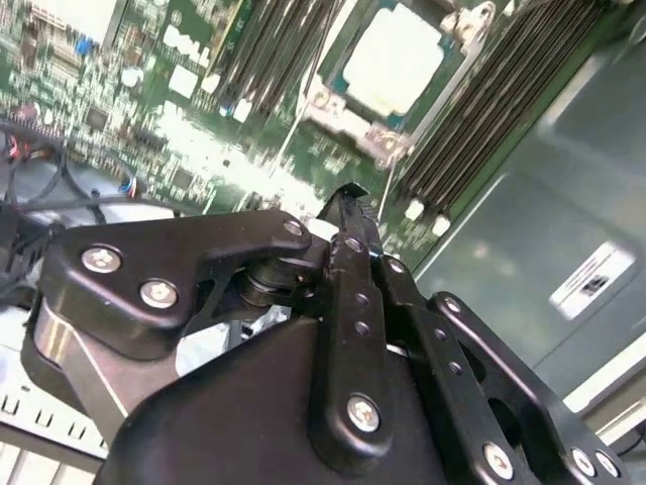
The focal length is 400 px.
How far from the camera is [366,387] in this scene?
70 millimetres

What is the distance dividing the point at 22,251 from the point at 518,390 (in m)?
0.221

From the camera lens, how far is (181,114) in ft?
0.774

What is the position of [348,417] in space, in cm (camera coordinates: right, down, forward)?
(0.4, 2.8, 6.2)

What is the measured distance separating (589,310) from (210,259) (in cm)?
14.2

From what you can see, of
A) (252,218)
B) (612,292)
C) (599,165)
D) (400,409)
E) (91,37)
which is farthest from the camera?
(91,37)

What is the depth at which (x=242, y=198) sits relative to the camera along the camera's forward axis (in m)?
0.259

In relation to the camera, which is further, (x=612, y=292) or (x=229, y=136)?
(x=229, y=136)

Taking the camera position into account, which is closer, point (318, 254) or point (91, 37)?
point (318, 254)

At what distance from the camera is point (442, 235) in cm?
27.2

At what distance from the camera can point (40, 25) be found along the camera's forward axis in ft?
0.706

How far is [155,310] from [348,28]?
19.8 cm

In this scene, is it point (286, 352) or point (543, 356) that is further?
point (543, 356)

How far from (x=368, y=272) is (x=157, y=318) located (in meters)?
0.066

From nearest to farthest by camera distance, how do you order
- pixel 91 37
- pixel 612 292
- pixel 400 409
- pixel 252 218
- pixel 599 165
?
pixel 400 409 < pixel 252 218 < pixel 612 292 < pixel 599 165 < pixel 91 37

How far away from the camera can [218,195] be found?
0.258 m

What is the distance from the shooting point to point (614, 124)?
0.186m

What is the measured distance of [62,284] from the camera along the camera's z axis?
66mm

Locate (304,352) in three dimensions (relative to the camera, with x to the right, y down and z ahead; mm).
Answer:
(-3, 23, 81)

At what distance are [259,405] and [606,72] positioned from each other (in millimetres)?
247

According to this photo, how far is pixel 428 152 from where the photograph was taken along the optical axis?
24.4cm

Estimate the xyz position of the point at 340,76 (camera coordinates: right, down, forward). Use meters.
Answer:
(0.011, -0.091, 0.222)

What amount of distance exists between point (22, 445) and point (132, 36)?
0.245 meters
